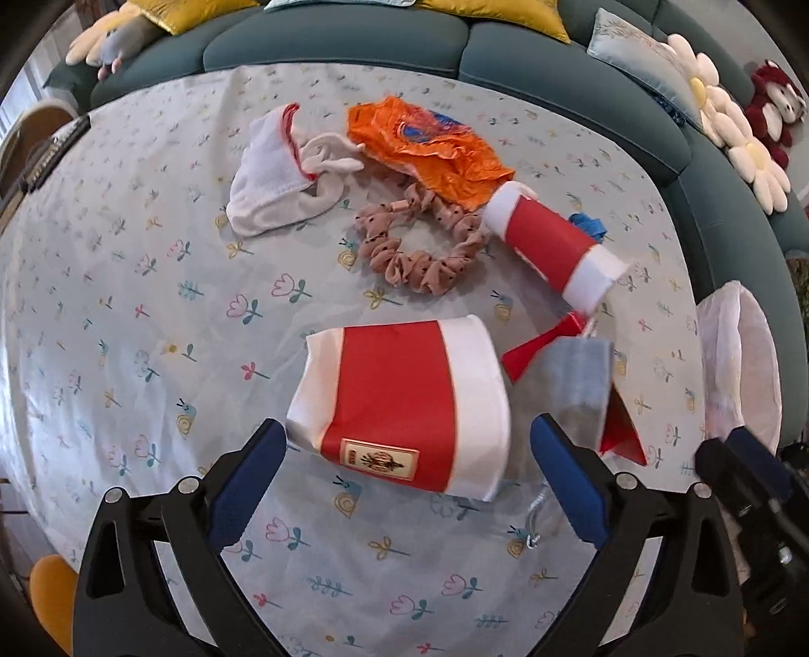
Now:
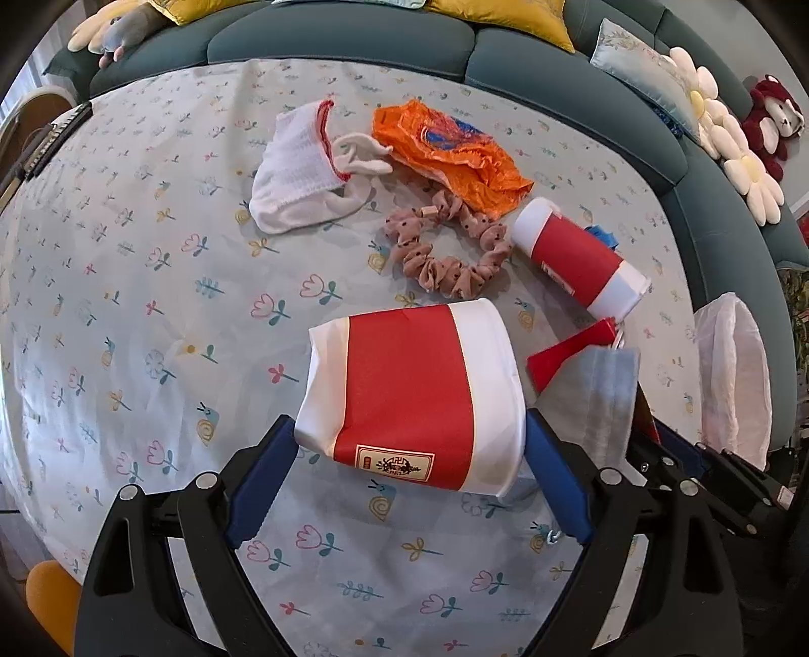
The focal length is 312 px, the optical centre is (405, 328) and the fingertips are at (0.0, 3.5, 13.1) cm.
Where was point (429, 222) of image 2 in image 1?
[401, 217]
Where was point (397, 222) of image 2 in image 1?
[366, 218]
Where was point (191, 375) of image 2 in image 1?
[173, 373]
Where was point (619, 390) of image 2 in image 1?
[589, 383]
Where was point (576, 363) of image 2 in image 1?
[544, 356]
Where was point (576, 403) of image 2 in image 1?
[543, 398]
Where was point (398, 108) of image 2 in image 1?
[372, 105]
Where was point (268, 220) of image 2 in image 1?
[244, 222]
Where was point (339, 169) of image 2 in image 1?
[306, 169]
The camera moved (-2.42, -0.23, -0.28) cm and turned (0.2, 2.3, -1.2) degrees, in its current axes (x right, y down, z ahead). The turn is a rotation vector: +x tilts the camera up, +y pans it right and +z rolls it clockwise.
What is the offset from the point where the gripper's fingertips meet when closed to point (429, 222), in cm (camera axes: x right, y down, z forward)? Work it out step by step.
In image 1: (401, 217)
Lens distortion: small
With the camera's turn undone = (401, 217) rotated by (-0.2, -2.3, 1.2) degrees = (391, 218)
Disparity in x = 391 - 429 = -38 px
Pixels from centre = 391 - 405 = -14 px
Depth = (focal length · move right - pixels from centre · move ahead) / disparity = (312 · (-2.42) - (-14) · (-0.28)) / (-38) = (-755.04 - 3.92) / (-38) = -758.96 / (-38) = 20.0 cm
Right of the camera ≈ 1.6 cm
Down from the camera ≈ -7.1 cm
From the fingertips = (right, down, depth) - fingertips = (1.6, -7.1, 20.0) - (0.0, 3.5, 13.1) = (1.6, -10.6, 6.9) cm
Between the fingers? no
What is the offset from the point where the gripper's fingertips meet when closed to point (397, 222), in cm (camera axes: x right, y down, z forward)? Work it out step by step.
In image 1: (366, 218)
Lens distortion: small
With the camera's turn undone = (366, 218) rotated by (-0.2, -2.3, 1.2) degrees = (356, 218)
Disparity in x = 356 - 397 = -41 px
Pixels from centre = 356 - 405 = -49 px
Depth = (focal length · move right - pixels from centre · move ahead) / disparity = (312 · (-2.42) - (-49) · (-0.28)) / (-41) = (-755.04 - 13.72) / (-41) = -768.76 / (-41) = 18.8 cm
Right of the camera ≈ -0.5 cm
Down from the camera ≈ -6.6 cm
From the fingertips = (right, down, depth) - fingertips = (-0.5, -6.6, 18.8) - (0.0, 3.5, 13.1) = (-0.5, -10.1, 5.7) cm
Between the fingers? no
